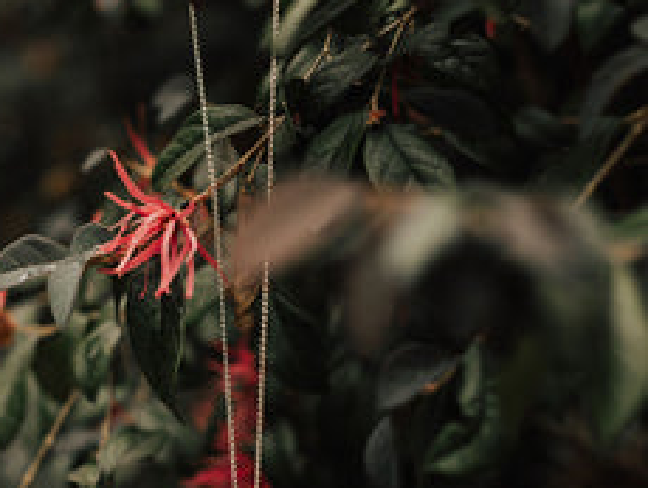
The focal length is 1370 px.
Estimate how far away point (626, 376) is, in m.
0.264
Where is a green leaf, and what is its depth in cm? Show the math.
Location: (471, 427)
Opposite edges: (455, 475), (480, 345)
Span in pixels = sqrt((480 - 455)^2 + (475 - 345)^2) = 132 px
Actual span ≈ 3.6 cm
Depth = focal length * actual span / span in pixels = 1370 * 3.6 / 132 = 37.4 cm
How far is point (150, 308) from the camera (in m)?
0.379
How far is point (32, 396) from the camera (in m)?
0.492
